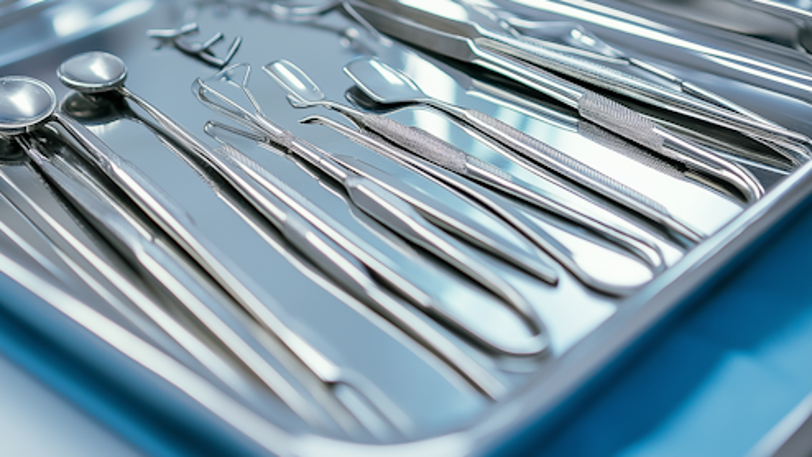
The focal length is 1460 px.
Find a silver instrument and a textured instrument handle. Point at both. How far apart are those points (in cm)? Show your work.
Silver instrument: at (143, 193), depth ~ 38.3 cm
Textured instrument handle: at (564, 163), depth ~ 39.5 cm
Offset across the image ~ 11.2 cm
Depth offset = 39.5 - 38.3 = 1.2 cm
Total distance = sqrt(offset across the image**2 + depth offset**2) = sqrt(11.2**2 + 1.2**2) = 11.3 cm
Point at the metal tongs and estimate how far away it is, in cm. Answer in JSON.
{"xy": [556, 86], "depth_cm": 43.4}
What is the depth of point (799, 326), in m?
0.368
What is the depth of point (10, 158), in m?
0.410
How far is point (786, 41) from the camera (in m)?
0.449
